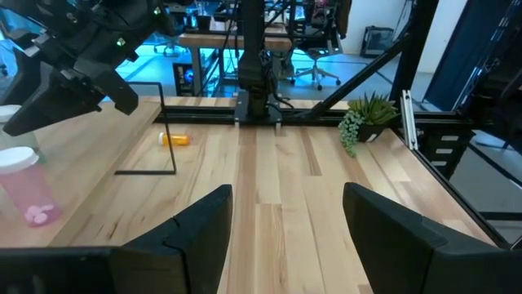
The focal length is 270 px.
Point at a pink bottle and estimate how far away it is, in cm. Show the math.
Pixel: (24, 184)
Edges: (10, 148), (41, 225)
Size in the image = sqrt((41 - 10)^2 + (225 - 148)^2) = 83 px
Physical size ≈ 6.4 cm
Depth = focal length * physical size / size in the image = 270 * 6.4 / 83 = 20.8 cm
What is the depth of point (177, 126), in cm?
68.2
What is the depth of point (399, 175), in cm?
53.6
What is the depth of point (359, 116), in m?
0.609
